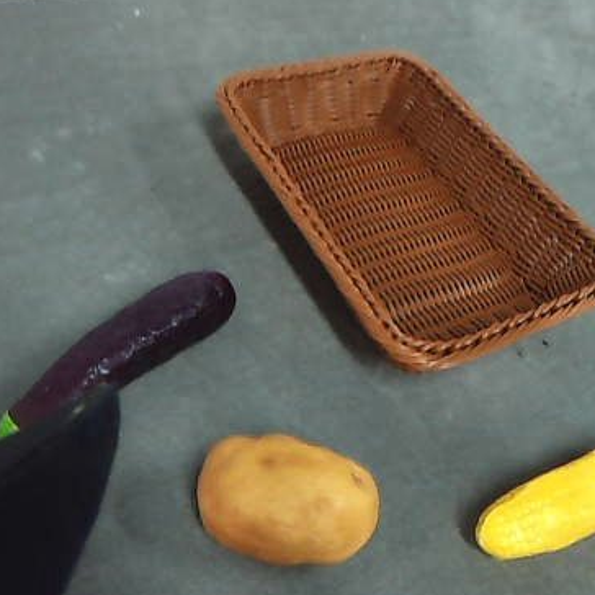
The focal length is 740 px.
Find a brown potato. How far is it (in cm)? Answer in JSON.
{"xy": [285, 499], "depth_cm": 35.8}
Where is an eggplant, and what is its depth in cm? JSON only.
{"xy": [193, 303], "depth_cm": 45.0}
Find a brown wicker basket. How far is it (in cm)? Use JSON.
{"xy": [455, 254], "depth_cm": 56.8}
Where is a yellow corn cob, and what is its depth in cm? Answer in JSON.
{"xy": [582, 497], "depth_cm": 41.2}
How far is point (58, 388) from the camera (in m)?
0.40
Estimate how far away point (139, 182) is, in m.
0.56
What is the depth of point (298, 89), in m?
0.60
